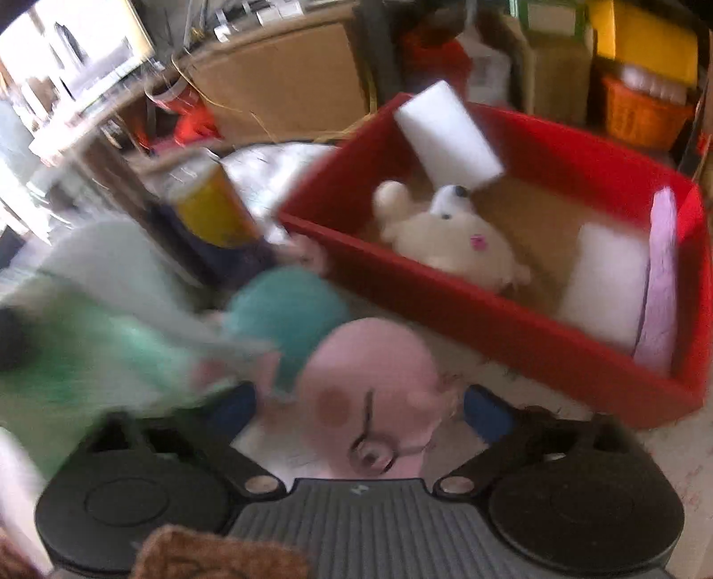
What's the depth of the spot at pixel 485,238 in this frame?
0.168 meters

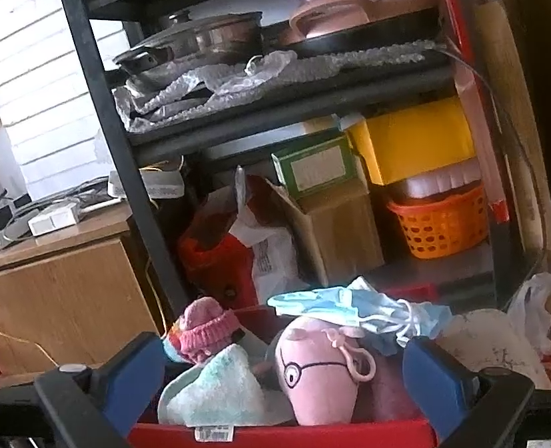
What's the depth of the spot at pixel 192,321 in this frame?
0.419 meters

